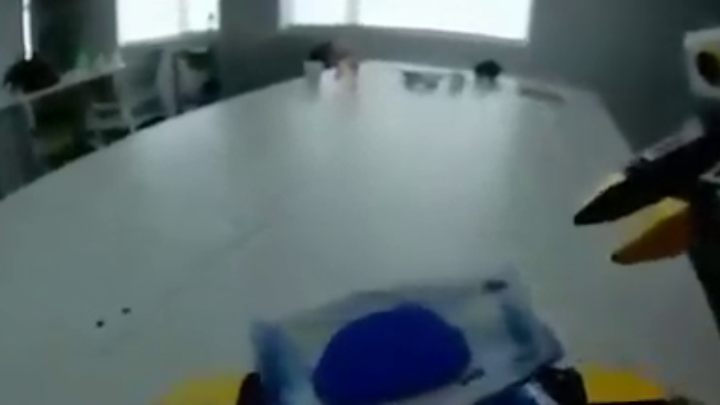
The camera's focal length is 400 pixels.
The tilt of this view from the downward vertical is 63 degrees.
